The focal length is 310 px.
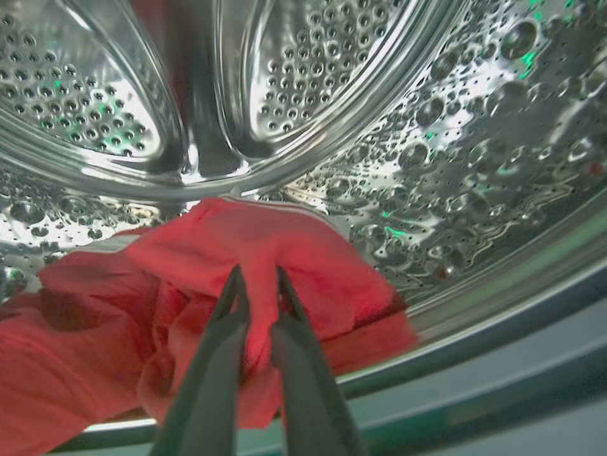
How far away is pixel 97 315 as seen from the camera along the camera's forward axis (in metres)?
0.121

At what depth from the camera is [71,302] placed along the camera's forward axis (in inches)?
4.84

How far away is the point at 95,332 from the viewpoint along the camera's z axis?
0.372ft

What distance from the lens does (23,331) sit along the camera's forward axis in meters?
0.103

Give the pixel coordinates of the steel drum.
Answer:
(49, 95)

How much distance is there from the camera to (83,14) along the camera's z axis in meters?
0.207

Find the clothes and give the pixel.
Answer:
[265, 234]
